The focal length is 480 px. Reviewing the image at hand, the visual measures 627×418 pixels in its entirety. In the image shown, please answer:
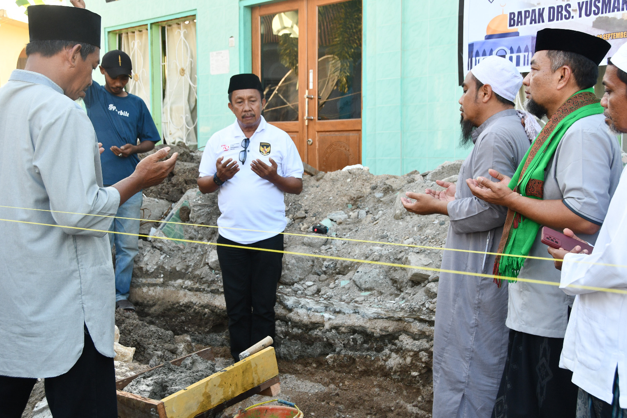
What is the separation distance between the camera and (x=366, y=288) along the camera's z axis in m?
4.56

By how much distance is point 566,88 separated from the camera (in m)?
2.05

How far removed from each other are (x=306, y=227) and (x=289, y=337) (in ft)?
5.51

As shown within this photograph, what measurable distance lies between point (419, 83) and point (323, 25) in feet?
6.43

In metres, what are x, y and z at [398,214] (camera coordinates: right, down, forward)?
(0.93, 0.06, 5.32)

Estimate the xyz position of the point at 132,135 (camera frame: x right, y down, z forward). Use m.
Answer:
(-1.78, -0.72, 4.75)

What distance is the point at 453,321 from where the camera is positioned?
2434 mm

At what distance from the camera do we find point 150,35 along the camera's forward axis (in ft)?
30.5

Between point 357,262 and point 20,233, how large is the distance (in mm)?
3646

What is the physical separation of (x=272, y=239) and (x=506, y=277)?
77.9 inches

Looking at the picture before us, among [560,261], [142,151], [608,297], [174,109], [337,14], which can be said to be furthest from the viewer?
[174,109]

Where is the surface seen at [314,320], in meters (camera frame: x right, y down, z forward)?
(0.01, 0.98, 4.25)

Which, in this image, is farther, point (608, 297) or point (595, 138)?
point (595, 138)

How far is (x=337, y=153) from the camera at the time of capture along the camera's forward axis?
24.7ft

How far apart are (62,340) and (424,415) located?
2.58m

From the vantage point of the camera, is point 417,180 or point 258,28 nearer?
point 417,180

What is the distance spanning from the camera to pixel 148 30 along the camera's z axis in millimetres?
9320

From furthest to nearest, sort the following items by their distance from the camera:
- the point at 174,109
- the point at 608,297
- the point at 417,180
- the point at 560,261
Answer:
the point at 174,109
the point at 417,180
the point at 560,261
the point at 608,297

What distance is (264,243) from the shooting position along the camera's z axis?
3.65m

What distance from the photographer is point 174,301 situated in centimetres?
499

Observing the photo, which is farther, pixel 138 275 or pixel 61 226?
pixel 138 275

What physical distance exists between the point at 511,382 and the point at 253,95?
2773 mm

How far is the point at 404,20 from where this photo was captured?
6703 millimetres
